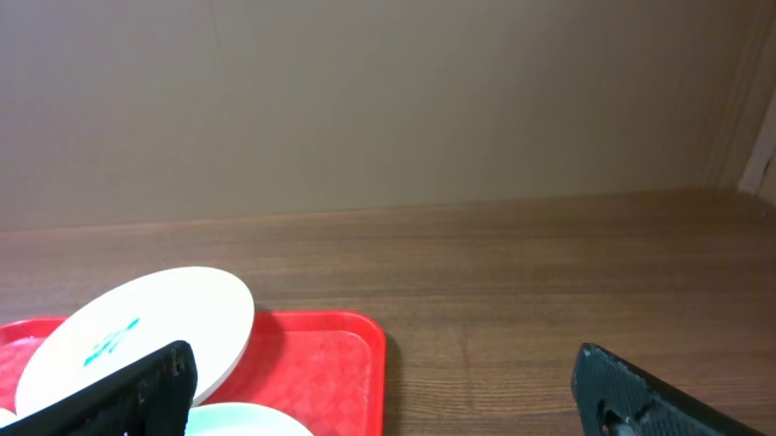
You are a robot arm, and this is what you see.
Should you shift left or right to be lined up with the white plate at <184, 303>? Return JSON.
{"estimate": "left"}

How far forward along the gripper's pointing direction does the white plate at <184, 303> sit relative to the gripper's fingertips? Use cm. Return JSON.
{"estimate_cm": 25.1}

